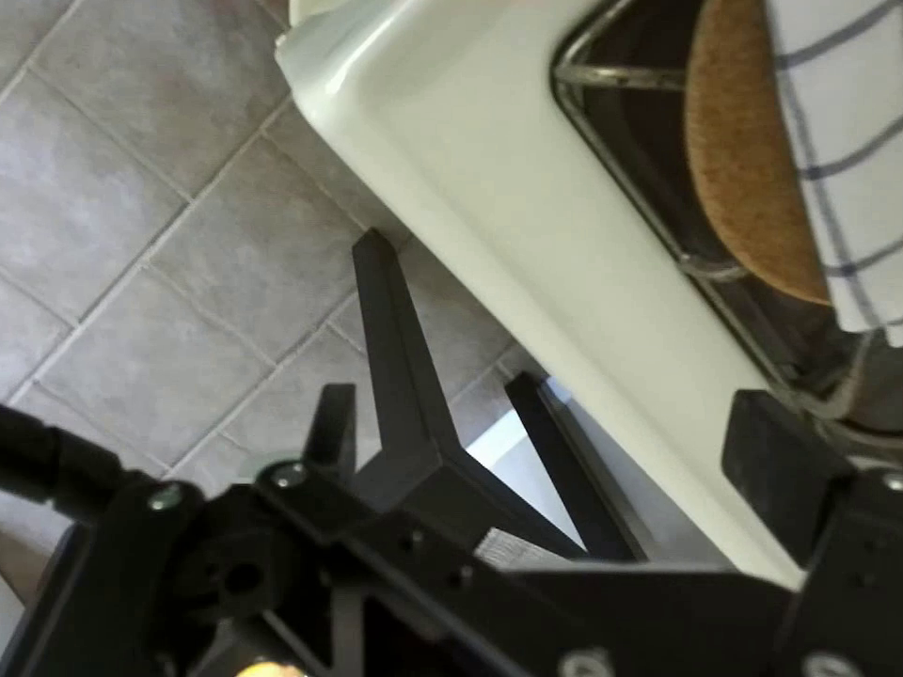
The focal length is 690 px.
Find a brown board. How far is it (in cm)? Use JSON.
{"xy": [749, 160], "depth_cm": 25.6}
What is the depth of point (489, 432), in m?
1.43
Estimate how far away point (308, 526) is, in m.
0.10
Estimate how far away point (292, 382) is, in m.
1.34
